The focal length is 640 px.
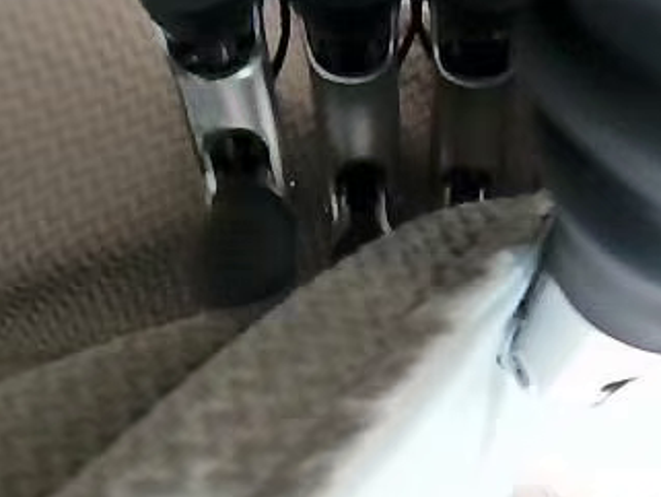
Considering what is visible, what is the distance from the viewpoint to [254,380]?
0.092 metres

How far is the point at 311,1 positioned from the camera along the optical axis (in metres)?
0.093

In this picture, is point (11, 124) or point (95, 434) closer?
point (95, 434)

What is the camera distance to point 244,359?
0.313 ft

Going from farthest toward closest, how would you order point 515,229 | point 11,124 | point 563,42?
point 11,124 > point 515,229 > point 563,42

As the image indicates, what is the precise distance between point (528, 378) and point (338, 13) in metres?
0.070

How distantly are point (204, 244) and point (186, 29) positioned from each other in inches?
1.41

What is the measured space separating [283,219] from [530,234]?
0.150 ft

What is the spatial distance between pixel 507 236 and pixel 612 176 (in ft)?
0.134

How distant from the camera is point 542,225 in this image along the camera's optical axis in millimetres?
110

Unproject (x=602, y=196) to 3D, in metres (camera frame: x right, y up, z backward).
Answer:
(0.031, 0.006, -0.073)

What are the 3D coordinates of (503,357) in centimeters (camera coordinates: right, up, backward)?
(3.2, -2.0, -11.5)

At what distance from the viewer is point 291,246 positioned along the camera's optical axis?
0.124 m

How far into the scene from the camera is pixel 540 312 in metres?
0.104

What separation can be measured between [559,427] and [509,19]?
0.374 feet

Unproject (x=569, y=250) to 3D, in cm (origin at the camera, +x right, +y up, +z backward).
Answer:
(3.4, 0.0, -9.0)

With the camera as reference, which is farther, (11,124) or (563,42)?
(11,124)

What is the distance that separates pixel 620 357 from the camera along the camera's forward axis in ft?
0.308

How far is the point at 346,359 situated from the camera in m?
0.097

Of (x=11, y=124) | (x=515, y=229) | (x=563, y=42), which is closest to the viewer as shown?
(x=563, y=42)

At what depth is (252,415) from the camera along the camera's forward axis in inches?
3.42

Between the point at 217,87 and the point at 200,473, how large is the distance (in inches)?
2.58
